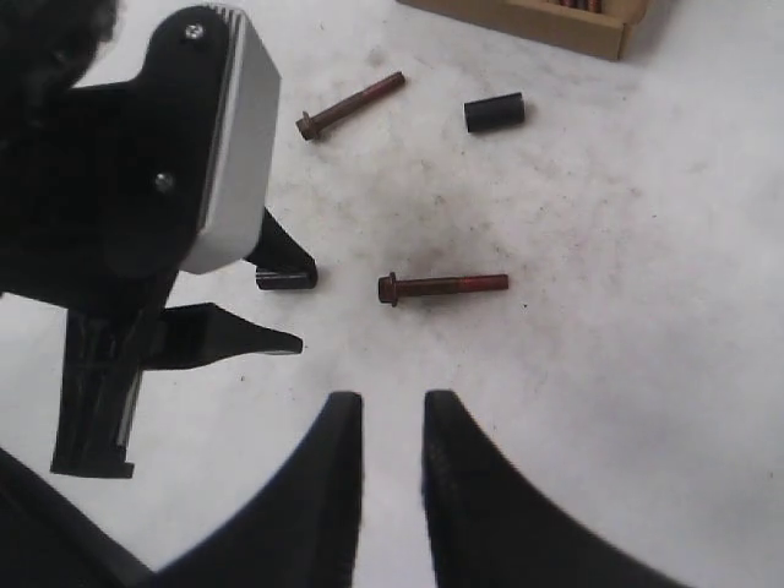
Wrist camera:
How wide must the gripper open to fit around the black sleeve?
(A) 1.5 inches (B) 0.7 inches
(B) 0.7 inches
In the actual world, the black sleeve located at (493, 113) is how far from the cardboard box located at (539, 18)?
(A) 4.6 inches (B) 2.2 inches (C) 1.1 inches
(B) 2.2 inches
how long is the black sleeve
(A) 2.4 inches (B) 1.4 inches
(B) 1.4 inches
Along the viewing direction, how far away is the black sleeve?
(A) 13.6 inches (B) 3.1 inches (C) 6.5 inches (D) 28.6 inches
(A) 13.6 inches
Find the depth of the cardboard box.
(A) 13.2 inches (B) 23.3 inches
(A) 13.2 inches
